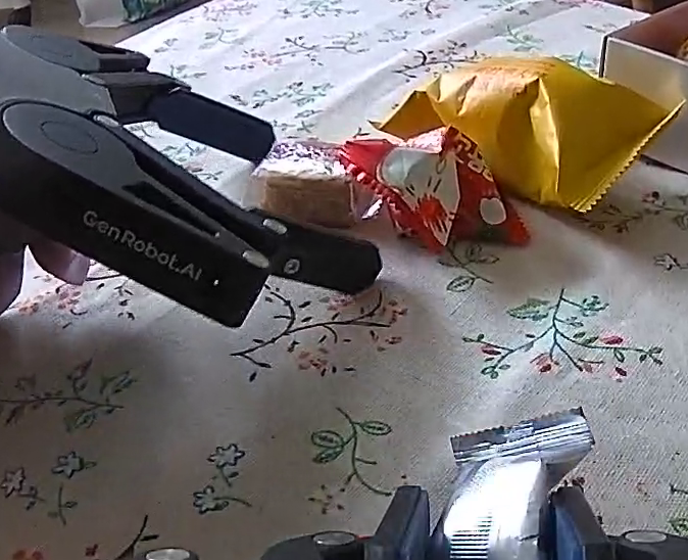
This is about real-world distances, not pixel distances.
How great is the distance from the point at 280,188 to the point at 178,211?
8.4 cm

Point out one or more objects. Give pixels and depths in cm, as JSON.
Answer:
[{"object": "silver packet", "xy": [507, 534], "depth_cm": 11.6}]

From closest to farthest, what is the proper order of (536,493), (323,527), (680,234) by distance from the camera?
(536,493), (323,527), (680,234)

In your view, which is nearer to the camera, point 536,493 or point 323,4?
point 536,493

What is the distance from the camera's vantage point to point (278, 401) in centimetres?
21.1

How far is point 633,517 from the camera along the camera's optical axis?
161mm

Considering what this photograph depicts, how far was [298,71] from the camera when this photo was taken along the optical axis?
0.40m

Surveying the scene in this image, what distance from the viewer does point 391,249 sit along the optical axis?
26.1 centimetres

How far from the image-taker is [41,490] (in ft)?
0.63

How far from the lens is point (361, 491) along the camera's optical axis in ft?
0.60

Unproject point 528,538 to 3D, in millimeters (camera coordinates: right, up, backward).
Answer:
(29, -42, -115)

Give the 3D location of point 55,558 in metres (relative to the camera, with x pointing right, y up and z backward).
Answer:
(-0.076, -0.068, -0.174)

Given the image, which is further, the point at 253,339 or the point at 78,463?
the point at 253,339

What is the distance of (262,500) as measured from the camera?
18.3 centimetres

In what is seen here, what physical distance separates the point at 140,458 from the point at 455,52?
29.1 centimetres

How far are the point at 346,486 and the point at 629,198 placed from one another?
160mm

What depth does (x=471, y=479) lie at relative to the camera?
5.26 inches

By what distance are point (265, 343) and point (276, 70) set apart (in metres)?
0.22
